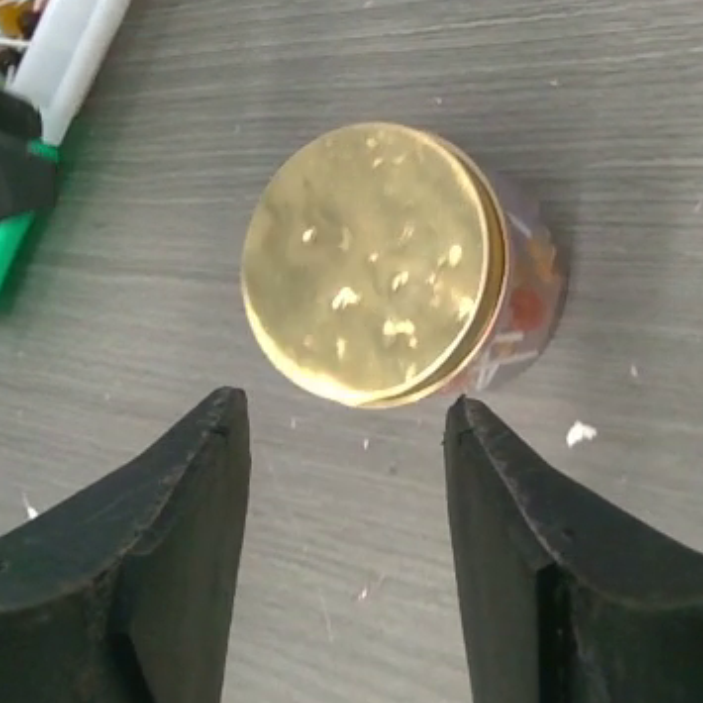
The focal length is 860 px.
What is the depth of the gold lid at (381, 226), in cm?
24.9
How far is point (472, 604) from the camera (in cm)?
10.7
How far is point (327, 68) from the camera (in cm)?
34.7
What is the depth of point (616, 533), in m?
0.086
